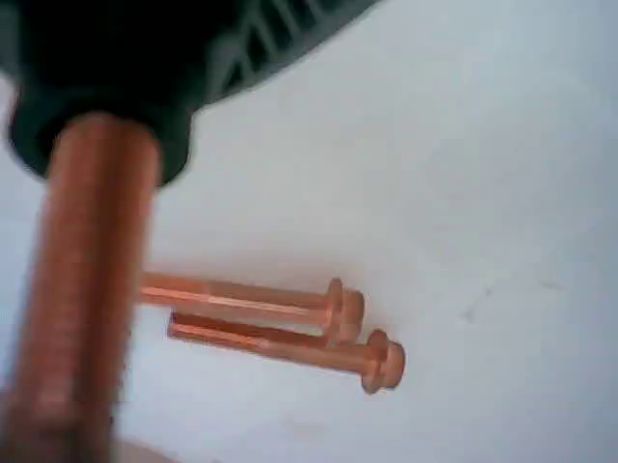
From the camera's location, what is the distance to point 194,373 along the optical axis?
0.207 metres

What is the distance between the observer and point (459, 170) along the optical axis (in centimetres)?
20.9

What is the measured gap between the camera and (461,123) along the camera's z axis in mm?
203

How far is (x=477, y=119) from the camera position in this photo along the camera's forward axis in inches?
7.87

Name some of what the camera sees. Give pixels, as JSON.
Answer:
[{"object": "black sleeve", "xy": [97, 57]}]

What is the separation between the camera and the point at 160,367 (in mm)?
206
